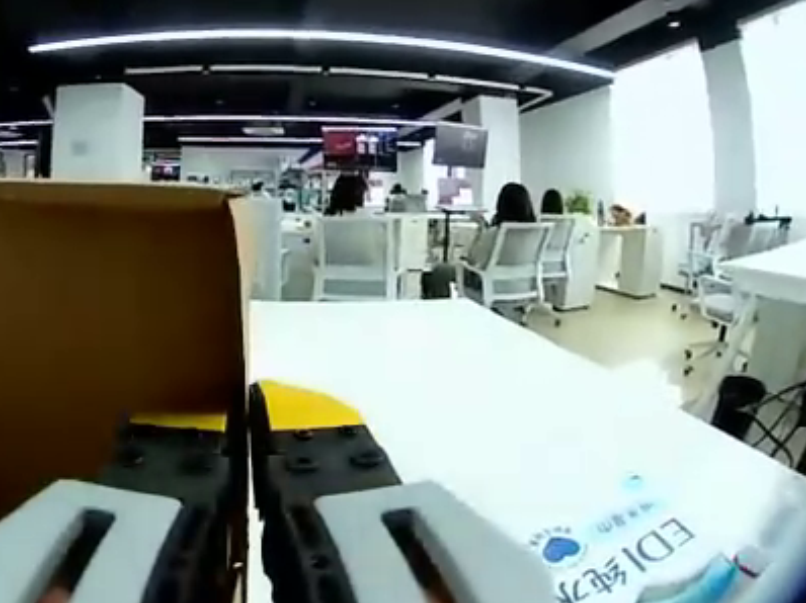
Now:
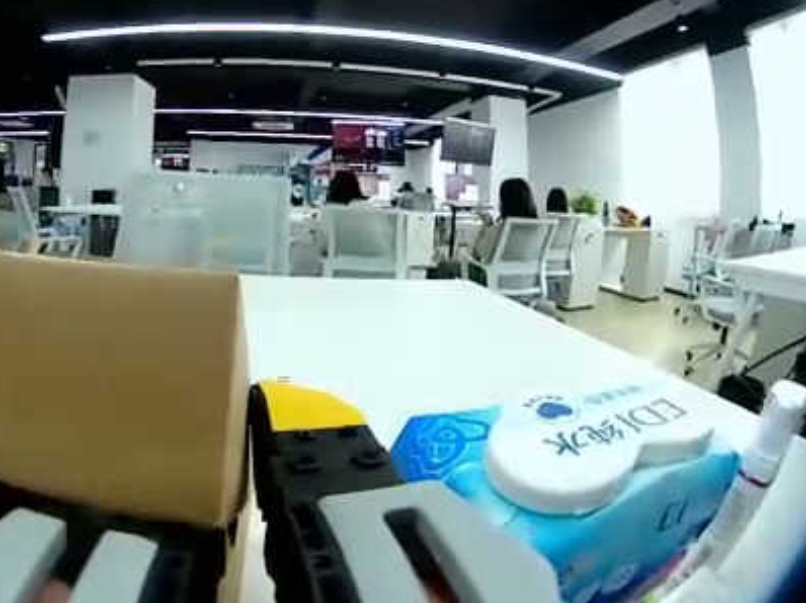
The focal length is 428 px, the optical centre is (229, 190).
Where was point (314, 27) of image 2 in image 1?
[303, 32]
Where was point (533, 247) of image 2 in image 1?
[529, 251]
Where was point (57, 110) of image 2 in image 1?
[46, 119]
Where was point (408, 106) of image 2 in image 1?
[398, 108]
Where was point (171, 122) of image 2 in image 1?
[160, 129]
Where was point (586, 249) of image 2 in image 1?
[581, 250]
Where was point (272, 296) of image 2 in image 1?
[268, 321]
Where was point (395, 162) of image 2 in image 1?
[388, 168]
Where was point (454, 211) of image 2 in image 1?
[448, 214]
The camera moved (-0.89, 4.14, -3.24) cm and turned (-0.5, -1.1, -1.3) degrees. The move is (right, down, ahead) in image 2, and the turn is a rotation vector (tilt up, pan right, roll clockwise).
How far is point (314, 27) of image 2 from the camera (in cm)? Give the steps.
Match in image 1: (303, 32)
Lens distortion: too large to triangulate
Depth ≈ 364.4 cm
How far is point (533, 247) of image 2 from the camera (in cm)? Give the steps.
Match in image 1: (529, 251)
Lens distortion: too large to triangulate
Depth ≈ 215.5 cm
